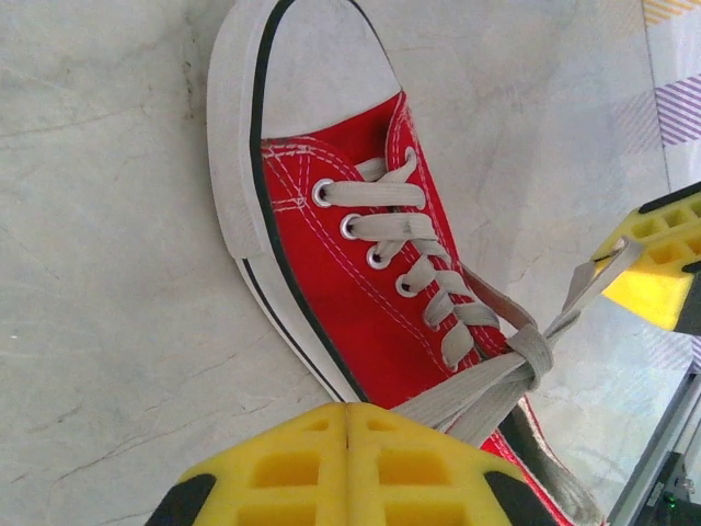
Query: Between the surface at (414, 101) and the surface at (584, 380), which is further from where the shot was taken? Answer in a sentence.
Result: The surface at (584, 380) is the more distant one.
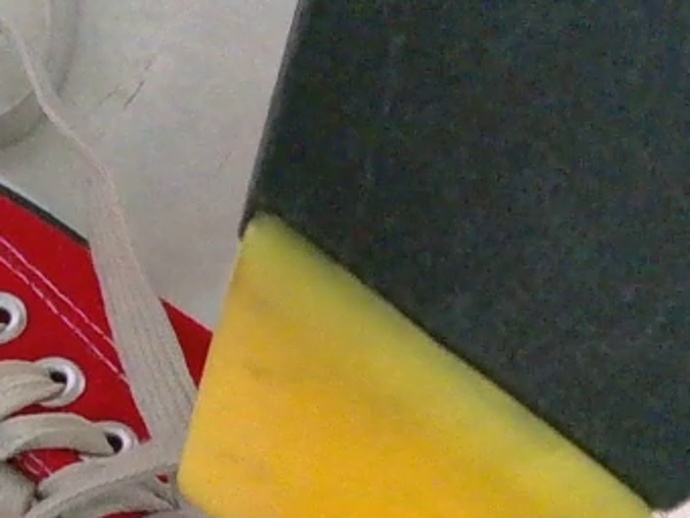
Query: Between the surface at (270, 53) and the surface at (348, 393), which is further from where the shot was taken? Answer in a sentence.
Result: The surface at (270, 53) is the more distant one.
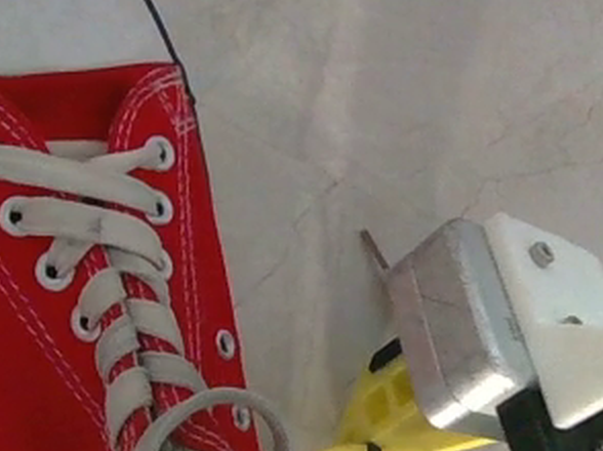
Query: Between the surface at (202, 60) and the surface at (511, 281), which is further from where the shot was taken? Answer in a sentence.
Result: The surface at (202, 60) is the more distant one.
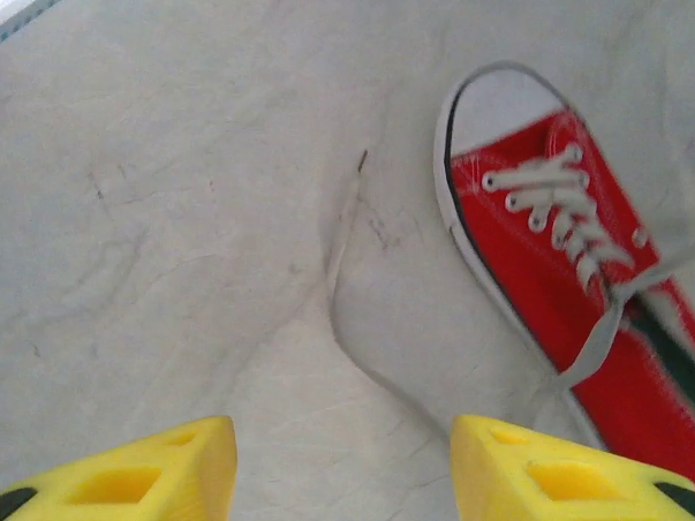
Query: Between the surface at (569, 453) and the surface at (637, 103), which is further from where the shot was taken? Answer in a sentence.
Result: The surface at (637, 103) is the more distant one.
